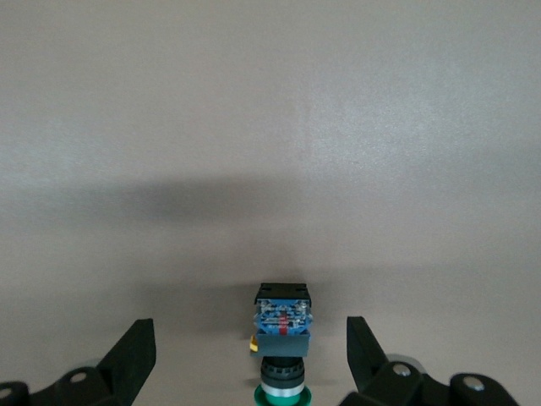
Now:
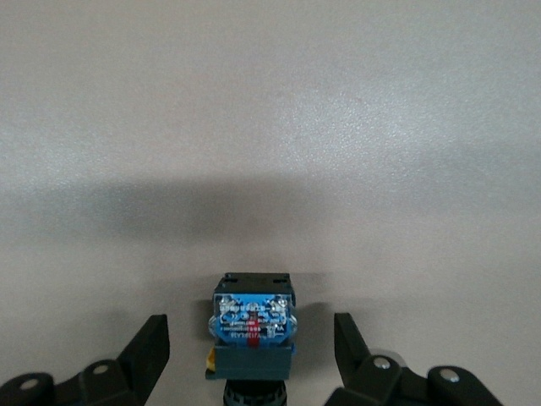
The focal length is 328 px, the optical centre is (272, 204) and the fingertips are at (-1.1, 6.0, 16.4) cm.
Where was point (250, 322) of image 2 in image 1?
[281, 318]
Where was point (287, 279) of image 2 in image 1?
[305, 288]
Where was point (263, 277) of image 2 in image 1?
[288, 287]
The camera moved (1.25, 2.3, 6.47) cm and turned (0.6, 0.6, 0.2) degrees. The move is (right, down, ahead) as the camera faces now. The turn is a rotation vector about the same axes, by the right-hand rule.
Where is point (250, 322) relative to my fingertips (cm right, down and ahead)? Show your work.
In image 1: (281, 318)
Lens distortion: small
Corrected for the turn = (281, 318) rotated by (-0.6, -0.6, -0.2) degrees = (278, 322)
Parallax in x = 278 - 250 = 28 px
Pixels from centre = 278 - 272 = 6 px
Depth = (focal length * move right - pixels from centre * move ahead) / parallax = (328 * 1.25 - 6 * 6.47) / 28 = (410 - 38.82) / 28 = 371.18 / 28 = 13.3 cm
Right of the camera = (x - centre x) * depth / focal length = (250 - 272) * 13.3 / 328 = -0.9 cm
Down from the camera = (y - centre y) * depth / focal length = (322 - 204) * 13.3 / 328 = 4.8 cm
Offset = (right, down, depth) - fingertips = (-0.9, 4.8, 13.3) - (-1.1, 6.0, 16.4) = (0.2, -1.2, -3.1) cm
Between the fingers? maybe
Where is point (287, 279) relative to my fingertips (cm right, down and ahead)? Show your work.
In image 1: (305, 288)
Lens distortion: small
Corrected for the turn = (305, 288) rotated by (-0.6, -0.6, -0.2) degrees = (302, 291)
Parallax in x = 302 - 287 = 15 px
Pixels from centre = 302 - 272 = 30 px
Depth = (focal length * move right - pixels from centre * move ahead) / parallax = (328 * 1.25 - 30 * 6.47) / 15 = (410 - 194.1) / 15 = 215.9 / 15 = 14.4 cm
Right of the camera = (x - centre x) * depth / focal length = (287 - 272) * 14.4 / 328 = 0.7 cm
Down from the camera = (y - centre y) * depth / focal length = (279 - 204) * 14.4 / 328 = 3.3 cm
Offset = (right, down, depth) - fingertips = (0.7, 3.3, 14.4) - (-1.1, 6.0, 16.4) = (1.8, -2.7, -2.0) cm
Between the fingers? no
